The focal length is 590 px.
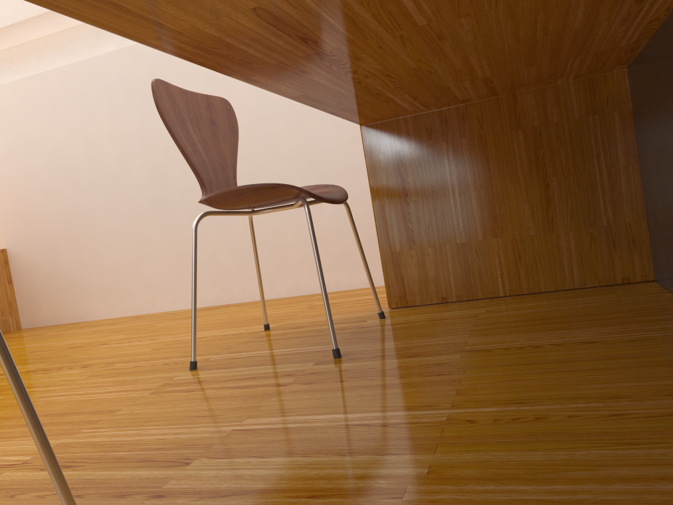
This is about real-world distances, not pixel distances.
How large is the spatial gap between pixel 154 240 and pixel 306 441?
2077 mm

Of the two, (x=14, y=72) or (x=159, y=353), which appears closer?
(x=159, y=353)

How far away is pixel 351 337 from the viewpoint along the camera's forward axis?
4.76ft

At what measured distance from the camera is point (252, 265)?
2.56 m

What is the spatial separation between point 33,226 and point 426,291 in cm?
213

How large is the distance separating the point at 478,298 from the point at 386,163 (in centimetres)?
47

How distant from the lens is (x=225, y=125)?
1655 mm

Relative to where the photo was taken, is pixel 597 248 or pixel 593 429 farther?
pixel 597 248

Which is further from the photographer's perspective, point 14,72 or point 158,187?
point 14,72

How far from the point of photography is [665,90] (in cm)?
116

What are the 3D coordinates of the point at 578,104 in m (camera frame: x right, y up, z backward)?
(0.64, 0.39, -1.56)

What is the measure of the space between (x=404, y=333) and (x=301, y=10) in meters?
0.86

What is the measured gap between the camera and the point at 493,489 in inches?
23.3

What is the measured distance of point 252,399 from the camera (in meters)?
1.05

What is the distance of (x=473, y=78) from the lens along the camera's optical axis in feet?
4.36

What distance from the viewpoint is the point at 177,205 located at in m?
2.64

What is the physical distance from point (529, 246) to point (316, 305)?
809 mm

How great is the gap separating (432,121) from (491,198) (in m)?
0.28

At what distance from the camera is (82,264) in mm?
2841

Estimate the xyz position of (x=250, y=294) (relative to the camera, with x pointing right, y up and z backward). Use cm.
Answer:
(-38, -18, -257)

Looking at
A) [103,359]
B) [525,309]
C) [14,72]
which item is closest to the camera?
[525,309]

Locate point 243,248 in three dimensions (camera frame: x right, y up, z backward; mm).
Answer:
(-404, 16, -2562)

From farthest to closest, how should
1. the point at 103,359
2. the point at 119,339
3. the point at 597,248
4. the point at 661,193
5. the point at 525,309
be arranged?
the point at 119,339 > the point at 103,359 > the point at 597,248 > the point at 525,309 > the point at 661,193
